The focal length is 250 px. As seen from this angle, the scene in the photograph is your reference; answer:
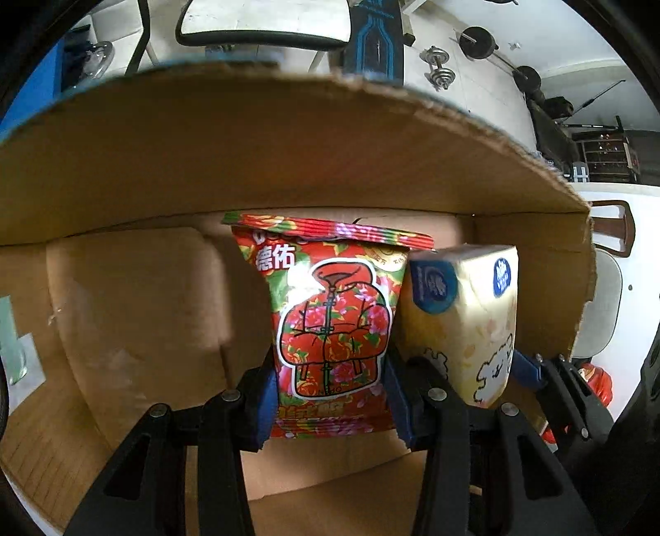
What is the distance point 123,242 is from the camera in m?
0.116

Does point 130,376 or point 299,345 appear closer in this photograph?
point 299,345

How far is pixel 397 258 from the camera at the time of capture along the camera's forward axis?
0.350ft

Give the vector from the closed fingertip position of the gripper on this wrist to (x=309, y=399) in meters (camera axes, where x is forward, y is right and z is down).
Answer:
(-0.028, -0.009, 0.018)

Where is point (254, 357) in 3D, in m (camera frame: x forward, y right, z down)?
(0.155, -0.050, 0.050)

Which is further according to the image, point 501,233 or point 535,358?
point 501,233

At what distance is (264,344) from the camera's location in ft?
0.513

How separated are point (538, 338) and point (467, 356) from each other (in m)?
0.102

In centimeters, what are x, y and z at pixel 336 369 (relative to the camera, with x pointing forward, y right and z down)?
(10.3, 0.3, 3.8)

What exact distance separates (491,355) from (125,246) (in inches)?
8.43

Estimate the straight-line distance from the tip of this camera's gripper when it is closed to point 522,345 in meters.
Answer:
0.152

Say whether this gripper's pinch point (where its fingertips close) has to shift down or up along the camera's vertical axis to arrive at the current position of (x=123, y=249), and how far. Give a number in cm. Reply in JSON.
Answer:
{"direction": "up", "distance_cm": 5.4}

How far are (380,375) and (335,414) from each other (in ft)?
0.092

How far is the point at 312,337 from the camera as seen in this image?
4.02 inches

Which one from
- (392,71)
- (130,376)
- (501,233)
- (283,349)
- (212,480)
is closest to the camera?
(212,480)

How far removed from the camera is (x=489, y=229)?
0.571 feet

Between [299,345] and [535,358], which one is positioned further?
[535,358]

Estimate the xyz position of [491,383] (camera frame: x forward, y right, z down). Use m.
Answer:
(0.105, 0.084, 0.054)

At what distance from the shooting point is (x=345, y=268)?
102 mm

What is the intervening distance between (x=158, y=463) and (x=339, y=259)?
0.097 metres

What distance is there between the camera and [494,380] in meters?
0.106

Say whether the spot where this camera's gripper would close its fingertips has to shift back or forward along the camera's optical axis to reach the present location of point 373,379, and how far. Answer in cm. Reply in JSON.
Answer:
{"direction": "back", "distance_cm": 2.4}

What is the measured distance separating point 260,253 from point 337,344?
49 millimetres

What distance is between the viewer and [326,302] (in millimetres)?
102

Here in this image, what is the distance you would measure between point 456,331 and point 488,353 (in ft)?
0.083

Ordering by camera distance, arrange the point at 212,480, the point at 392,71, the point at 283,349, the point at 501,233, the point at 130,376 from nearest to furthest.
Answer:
1. the point at 212,480
2. the point at 283,349
3. the point at 130,376
4. the point at 501,233
5. the point at 392,71

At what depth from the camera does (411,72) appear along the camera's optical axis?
926mm
